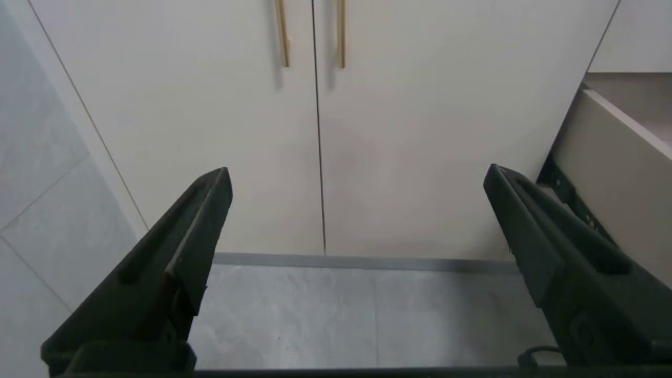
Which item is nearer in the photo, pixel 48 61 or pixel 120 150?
pixel 48 61

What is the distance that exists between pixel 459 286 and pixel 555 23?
0.628m

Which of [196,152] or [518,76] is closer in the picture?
[518,76]

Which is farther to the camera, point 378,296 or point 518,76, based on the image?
point 378,296

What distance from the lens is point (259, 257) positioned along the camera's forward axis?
2.949 ft

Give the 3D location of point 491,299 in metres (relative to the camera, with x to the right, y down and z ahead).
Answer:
(0.391, 0.272, 0.852)

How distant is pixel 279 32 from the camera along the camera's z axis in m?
0.467

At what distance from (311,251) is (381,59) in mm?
481

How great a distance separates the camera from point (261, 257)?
89.4 centimetres

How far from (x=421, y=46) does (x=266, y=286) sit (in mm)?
671

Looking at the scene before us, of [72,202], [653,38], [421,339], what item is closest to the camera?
[653,38]

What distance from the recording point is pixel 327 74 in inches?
21.16

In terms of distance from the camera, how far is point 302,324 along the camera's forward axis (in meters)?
0.807

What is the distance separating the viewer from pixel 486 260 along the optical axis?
2.692 feet

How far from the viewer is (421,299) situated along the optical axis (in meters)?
0.863

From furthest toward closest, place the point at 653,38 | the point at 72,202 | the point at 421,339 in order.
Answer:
the point at 421,339
the point at 72,202
the point at 653,38

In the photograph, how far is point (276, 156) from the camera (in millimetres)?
645

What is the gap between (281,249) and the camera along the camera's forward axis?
82.5 cm

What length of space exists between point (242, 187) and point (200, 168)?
0.087 meters

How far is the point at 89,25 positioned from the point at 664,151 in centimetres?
78.6

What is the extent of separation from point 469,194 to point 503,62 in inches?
10.57

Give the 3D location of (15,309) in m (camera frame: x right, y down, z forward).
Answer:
(-0.497, 0.184, 0.525)

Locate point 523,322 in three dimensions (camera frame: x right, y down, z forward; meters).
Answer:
(0.446, 0.313, 0.806)
